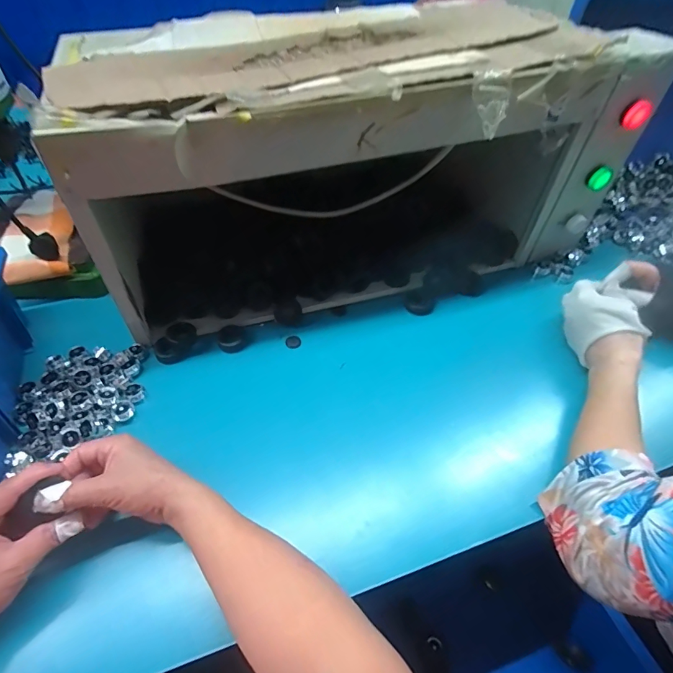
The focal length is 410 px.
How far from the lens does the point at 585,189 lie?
0.617 meters

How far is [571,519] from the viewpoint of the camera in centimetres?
38.5

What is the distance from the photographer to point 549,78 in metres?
0.468

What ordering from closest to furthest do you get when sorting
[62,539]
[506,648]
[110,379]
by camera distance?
1. [62,539]
2. [110,379]
3. [506,648]

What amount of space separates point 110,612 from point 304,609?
194mm

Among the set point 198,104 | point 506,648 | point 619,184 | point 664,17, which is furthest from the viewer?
point 619,184

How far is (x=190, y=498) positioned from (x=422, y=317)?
39.6cm

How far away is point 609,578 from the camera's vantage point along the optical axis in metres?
0.348

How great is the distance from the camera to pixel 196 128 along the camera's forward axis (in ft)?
1.229

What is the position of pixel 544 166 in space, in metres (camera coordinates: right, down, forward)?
(0.279, -0.231, 0.590)

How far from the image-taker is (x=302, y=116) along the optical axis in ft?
1.305

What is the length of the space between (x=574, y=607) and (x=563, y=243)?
20.62 inches

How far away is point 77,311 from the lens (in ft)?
2.020

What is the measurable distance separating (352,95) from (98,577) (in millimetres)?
516

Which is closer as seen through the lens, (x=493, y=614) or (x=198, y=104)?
(x=198, y=104)

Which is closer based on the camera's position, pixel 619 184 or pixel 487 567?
pixel 487 567

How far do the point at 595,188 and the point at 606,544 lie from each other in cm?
47.6

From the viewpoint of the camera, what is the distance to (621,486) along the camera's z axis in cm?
37.0

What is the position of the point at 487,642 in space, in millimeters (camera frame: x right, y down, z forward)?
(202, 418, 575)

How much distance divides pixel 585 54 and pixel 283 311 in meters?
0.451

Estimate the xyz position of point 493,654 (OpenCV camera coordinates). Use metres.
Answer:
(0.208, 0.428, 0.568)

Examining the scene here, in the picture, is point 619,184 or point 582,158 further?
point 619,184

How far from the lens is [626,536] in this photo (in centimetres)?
33.9
